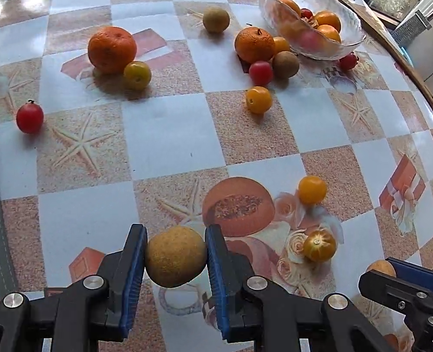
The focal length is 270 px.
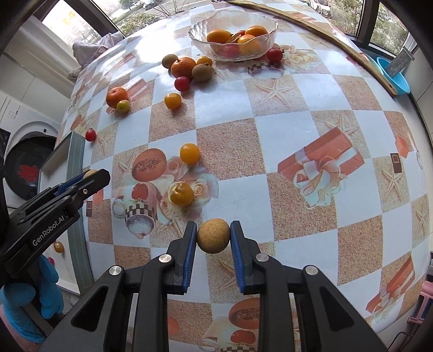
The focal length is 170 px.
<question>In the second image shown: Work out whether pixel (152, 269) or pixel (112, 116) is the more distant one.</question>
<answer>pixel (112, 116)</answer>
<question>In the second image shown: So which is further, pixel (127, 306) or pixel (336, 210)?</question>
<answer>pixel (336, 210)</answer>
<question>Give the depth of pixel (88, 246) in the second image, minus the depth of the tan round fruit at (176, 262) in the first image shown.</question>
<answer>9.7 centimetres</answer>
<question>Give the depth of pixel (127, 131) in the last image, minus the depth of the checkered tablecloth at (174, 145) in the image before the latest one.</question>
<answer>2.8 centimetres</answer>
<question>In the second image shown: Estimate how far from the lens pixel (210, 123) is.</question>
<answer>17.8 centimetres</answer>
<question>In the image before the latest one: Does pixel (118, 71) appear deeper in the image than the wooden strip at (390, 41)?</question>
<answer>no</answer>
